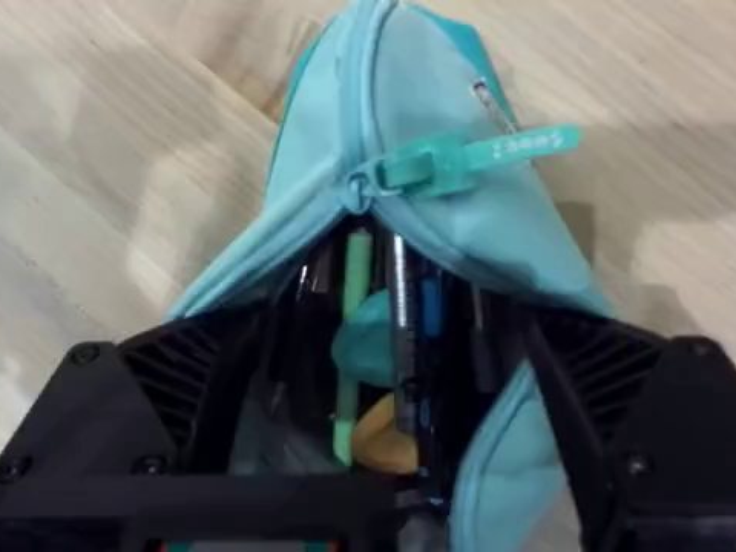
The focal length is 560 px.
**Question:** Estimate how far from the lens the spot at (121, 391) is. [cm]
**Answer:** 13.1 cm.

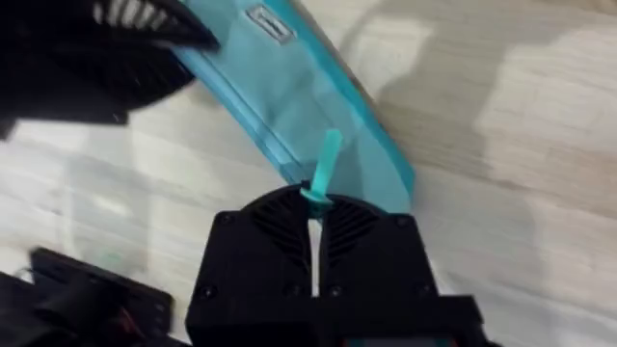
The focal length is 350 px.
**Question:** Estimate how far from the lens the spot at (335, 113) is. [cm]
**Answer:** 24.6 cm.

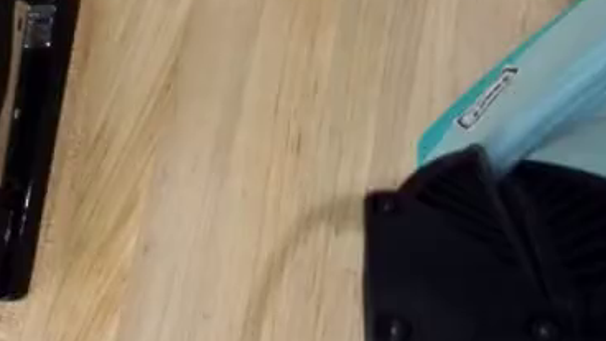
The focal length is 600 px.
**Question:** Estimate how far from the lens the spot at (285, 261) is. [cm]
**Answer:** 31.2 cm.

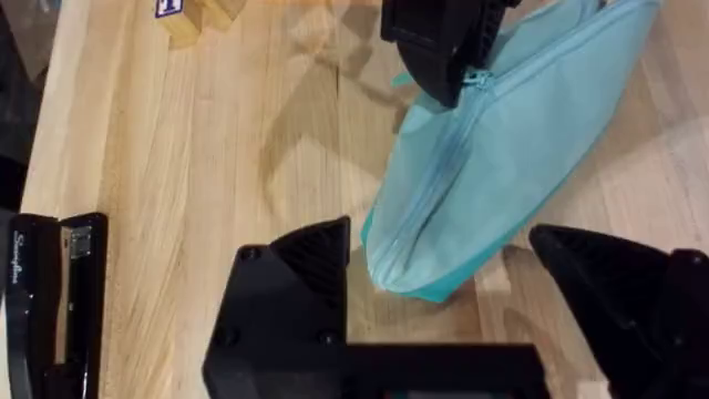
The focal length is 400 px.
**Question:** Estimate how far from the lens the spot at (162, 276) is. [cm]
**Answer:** 33.3 cm.

